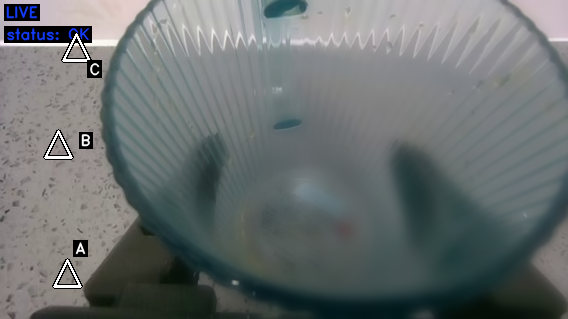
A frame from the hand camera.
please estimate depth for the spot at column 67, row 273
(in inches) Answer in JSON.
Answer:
{"estimate_in": 6}
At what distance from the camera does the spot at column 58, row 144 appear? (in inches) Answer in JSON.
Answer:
{"estimate_in": 7}
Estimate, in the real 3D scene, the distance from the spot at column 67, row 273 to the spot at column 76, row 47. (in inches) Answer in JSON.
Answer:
{"estimate_in": 7}
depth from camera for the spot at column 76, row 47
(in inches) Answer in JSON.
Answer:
{"estimate_in": 9}
